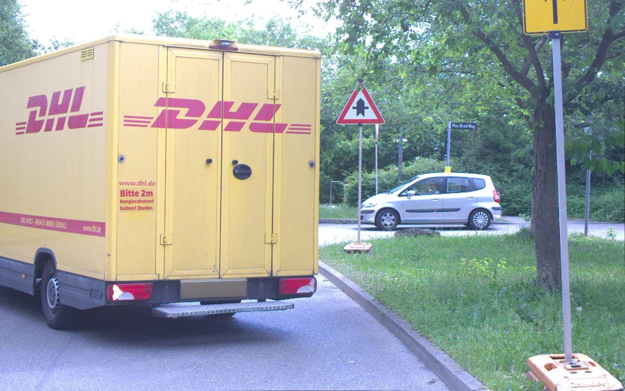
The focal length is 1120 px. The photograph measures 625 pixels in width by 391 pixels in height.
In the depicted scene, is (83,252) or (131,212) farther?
(83,252)

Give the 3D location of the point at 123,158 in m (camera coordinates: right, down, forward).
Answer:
(-1.55, -0.28, 9.25)

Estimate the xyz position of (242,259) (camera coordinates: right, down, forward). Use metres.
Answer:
(-0.59, 0.59, 9.77)

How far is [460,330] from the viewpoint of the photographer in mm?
9725

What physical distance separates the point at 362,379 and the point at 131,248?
2.28 meters

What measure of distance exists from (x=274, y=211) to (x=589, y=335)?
114 inches

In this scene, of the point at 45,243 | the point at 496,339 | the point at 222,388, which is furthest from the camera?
the point at 45,243

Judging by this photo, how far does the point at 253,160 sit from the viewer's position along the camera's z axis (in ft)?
32.1

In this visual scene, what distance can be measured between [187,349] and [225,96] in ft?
7.24

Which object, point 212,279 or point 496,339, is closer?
point 496,339

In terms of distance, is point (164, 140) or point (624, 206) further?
point (624, 206)

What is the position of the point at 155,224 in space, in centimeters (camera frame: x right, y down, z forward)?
(-130, 28, 937)

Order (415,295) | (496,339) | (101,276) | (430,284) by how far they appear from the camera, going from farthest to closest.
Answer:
(430,284)
(415,295)
(101,276)
(496,339)

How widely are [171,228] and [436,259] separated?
9.54 meters

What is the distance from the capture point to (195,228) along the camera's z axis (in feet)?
31.4

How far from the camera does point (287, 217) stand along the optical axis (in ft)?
32.8

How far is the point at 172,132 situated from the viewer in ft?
30.9

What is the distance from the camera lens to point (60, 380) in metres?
8.31

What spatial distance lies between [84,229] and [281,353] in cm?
205

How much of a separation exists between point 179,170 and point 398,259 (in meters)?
9.14

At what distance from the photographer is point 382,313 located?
11.7m

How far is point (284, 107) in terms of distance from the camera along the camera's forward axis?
9.93 metres

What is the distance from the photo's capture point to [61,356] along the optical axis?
30.6 ft
